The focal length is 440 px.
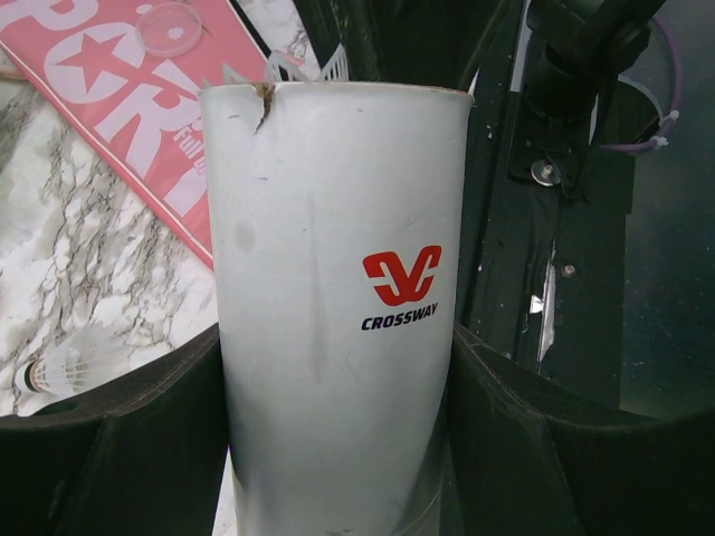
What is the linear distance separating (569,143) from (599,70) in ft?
0.268

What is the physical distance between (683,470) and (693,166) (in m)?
0.480

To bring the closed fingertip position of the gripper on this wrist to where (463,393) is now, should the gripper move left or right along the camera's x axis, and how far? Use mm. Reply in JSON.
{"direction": "right", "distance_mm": 33}

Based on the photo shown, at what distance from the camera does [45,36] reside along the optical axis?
1.487ft

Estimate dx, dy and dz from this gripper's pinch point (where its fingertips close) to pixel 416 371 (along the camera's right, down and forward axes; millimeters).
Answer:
(19, 4, -49)

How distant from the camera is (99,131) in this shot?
422mm

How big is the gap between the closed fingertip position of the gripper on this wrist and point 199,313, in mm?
258

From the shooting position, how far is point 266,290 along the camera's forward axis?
9.0 cm

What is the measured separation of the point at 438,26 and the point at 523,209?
1.115 ft

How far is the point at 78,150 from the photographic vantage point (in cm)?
44.1

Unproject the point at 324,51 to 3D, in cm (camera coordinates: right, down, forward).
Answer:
(-0.7, -4.6, 9.0)

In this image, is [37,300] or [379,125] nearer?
[379,125]

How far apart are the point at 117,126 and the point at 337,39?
0.416m

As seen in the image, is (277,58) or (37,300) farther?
(277,58)

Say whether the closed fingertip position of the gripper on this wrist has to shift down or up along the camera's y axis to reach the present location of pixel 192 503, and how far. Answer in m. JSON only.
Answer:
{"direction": "down", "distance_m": 0.034}

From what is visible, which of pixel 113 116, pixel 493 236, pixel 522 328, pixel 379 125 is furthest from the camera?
pixel 113 116

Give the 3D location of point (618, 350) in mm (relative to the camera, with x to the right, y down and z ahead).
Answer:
(206, 61, 347)

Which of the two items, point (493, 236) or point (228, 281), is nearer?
point (228, 281)

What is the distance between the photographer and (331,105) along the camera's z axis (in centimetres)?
7.7

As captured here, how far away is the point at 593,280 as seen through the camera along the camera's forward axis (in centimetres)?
37.0

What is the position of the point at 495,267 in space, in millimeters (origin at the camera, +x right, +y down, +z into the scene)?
(118, -5, 381)

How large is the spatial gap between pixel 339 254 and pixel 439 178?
1.05 inches

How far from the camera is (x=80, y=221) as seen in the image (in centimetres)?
40.9

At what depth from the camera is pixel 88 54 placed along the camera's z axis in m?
0.440

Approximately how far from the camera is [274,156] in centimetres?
8.1

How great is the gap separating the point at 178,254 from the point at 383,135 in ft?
1.164

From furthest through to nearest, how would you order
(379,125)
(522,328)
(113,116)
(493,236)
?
1. (113,116)
2. (493,236)
3. (522,328)
4. (379,125)
